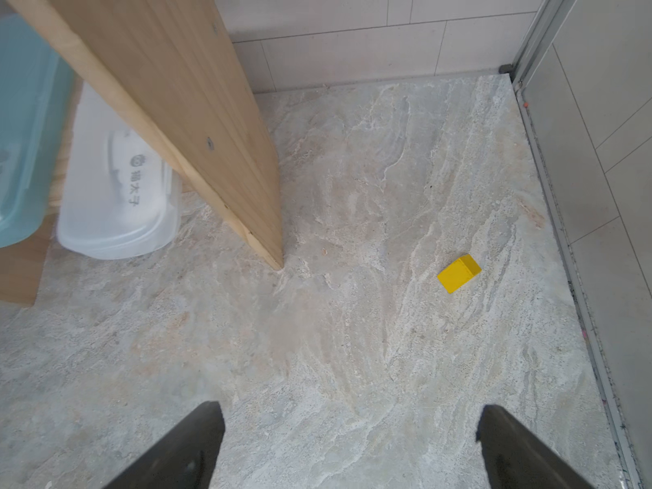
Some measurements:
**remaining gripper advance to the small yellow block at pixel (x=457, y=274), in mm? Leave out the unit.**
264

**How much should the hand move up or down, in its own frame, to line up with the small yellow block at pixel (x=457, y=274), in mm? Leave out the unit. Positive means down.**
95

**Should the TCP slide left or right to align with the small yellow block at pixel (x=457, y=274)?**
right

